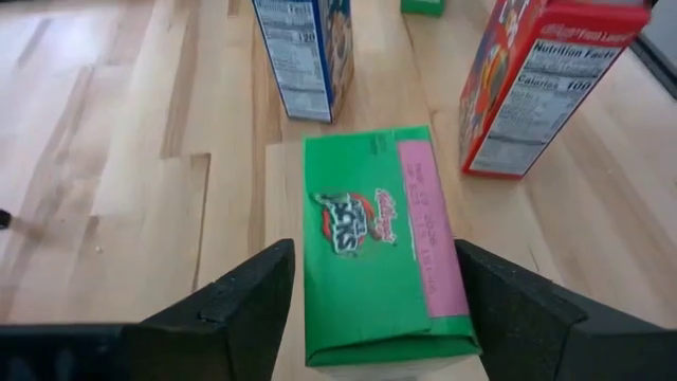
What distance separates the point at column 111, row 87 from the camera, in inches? 12.6
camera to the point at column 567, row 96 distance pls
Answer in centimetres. 17.0
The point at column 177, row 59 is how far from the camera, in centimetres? 33.4
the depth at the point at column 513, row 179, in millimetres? 238
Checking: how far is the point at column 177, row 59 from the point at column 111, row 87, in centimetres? 6.5
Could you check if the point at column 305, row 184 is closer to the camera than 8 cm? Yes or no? No
